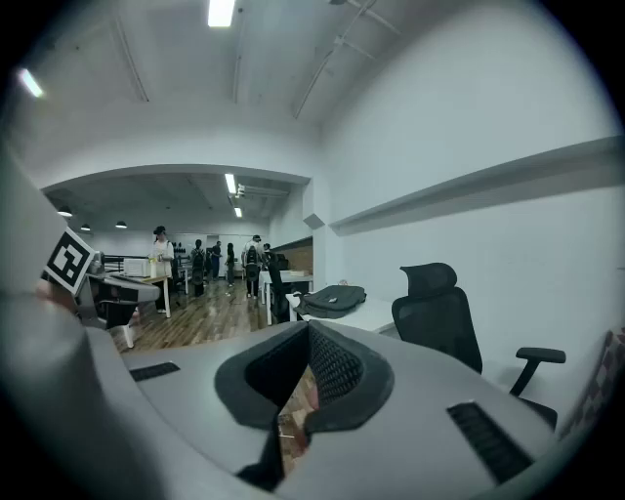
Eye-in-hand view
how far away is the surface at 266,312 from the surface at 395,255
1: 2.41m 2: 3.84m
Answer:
1
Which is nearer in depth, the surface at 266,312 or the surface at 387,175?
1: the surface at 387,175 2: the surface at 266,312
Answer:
1
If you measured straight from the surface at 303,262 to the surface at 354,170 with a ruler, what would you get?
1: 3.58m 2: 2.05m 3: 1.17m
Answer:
2
